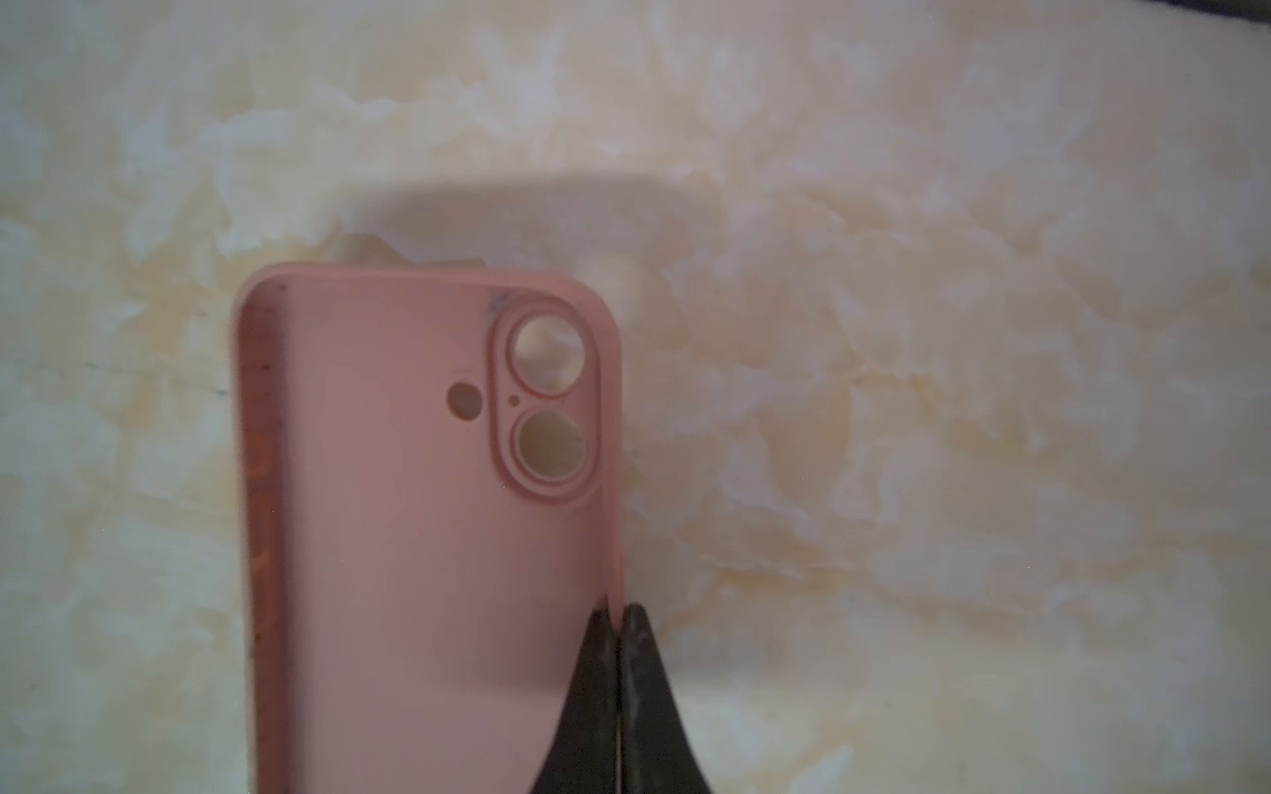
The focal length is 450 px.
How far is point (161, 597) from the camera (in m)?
0.102
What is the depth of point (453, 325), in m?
0.098
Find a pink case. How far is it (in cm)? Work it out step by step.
Pixel: (434, 566)
Opposite edges: (246, 531), (615, 525)
Size in pixels = √((615 − 246)² + (531 − 525)²) = 369 px
True size ≈ 8.2 cm
Distance from the camera = focal length × true size / size in pixels = 450 × 8.2 / 369 = 10.0 cm
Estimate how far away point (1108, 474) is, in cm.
10.5
